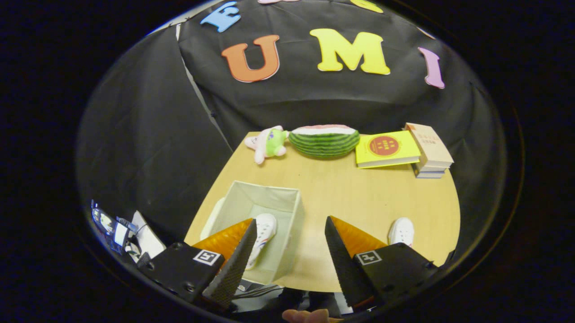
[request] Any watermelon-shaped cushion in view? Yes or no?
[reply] Yes
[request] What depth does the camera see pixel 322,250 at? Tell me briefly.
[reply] Roughly 33.3 cm from the viewpoint.
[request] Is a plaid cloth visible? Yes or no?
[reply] No
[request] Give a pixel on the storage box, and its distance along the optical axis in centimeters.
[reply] 288,211, 44.2 cm
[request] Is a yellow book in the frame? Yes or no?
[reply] Yes
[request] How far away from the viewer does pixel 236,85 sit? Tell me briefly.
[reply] About 60.0 cm from the camera.
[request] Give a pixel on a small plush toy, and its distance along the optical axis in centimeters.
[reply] 268,143, 58.7 cm
